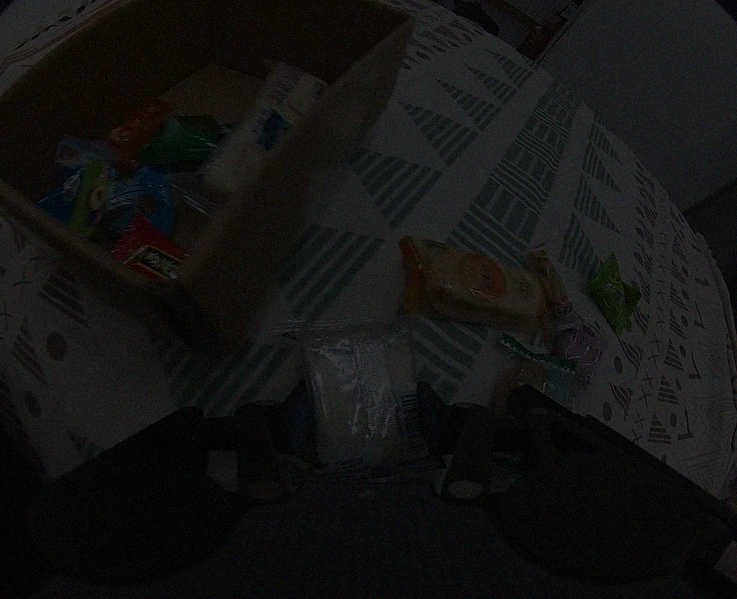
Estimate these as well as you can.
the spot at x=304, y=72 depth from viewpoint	18 centimetres
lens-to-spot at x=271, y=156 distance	8 centimetres
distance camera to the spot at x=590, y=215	28 centimetres
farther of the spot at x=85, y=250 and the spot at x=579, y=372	The spot at x=579, y=372
